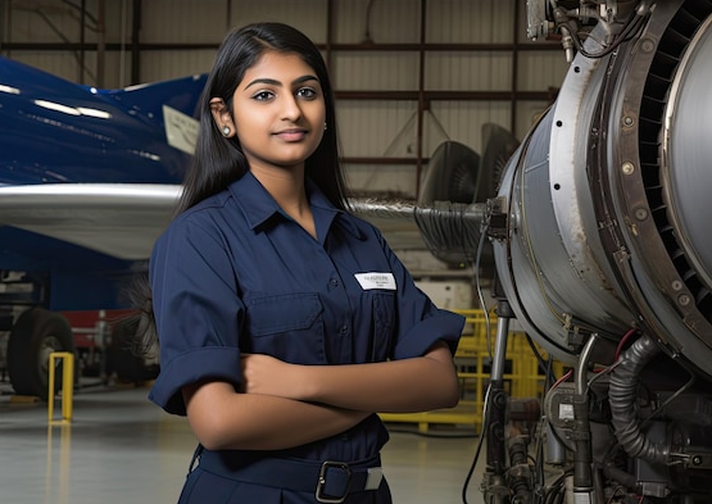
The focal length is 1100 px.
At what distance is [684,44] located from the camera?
2570mm

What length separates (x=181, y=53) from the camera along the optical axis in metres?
21.9

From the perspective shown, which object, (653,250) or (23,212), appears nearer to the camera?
(653,250)

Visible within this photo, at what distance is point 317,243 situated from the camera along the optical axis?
1.92 metres

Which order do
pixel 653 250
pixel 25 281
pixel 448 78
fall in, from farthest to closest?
pixel 448 78 → pixel 25 281 → pixel 653 250

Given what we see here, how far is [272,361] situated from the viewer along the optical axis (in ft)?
5.79

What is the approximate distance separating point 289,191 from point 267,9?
20.5 metres

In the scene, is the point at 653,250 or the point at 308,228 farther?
the point at 653,250

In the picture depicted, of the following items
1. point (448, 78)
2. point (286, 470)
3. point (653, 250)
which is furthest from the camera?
point (448, 78)

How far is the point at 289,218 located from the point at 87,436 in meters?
8.00

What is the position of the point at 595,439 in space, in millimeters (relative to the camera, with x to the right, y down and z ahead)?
(694, 542, 3197)

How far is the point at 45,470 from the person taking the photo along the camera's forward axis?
24.4 ft

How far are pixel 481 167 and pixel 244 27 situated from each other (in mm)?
4034

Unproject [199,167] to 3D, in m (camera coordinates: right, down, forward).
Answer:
(-0.29, -0.15, 2.01)

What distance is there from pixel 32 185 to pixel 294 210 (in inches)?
370

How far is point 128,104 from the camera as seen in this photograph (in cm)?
1321

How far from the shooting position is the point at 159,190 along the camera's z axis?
9888mm

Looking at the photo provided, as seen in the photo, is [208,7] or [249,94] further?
[208,7]

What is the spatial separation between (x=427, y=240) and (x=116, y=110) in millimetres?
7771

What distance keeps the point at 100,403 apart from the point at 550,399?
10.6m

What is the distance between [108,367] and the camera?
16.8 meters

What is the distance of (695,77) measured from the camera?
2.46m

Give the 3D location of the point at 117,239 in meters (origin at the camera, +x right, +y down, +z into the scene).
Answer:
(-2.45, -0.13, 11.28)
